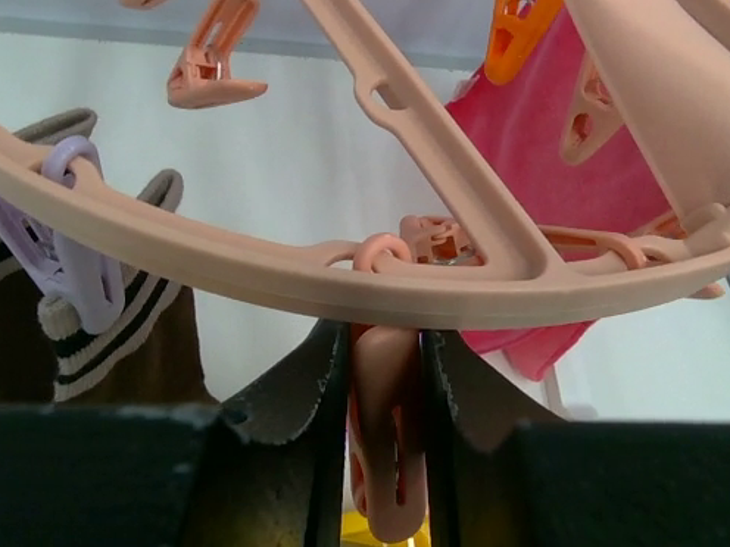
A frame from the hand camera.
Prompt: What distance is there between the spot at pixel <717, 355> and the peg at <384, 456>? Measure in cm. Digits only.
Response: 56.1

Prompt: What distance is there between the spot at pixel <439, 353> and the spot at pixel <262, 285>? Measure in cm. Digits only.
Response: 3.4

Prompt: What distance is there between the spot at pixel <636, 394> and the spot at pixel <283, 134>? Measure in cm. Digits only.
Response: 40.5

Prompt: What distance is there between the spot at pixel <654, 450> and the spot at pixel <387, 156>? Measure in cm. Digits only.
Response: 54.3

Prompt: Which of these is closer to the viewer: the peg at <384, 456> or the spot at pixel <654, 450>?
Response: spot at pixel <654, 450>

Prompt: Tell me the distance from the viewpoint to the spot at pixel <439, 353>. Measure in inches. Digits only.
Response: 4.1

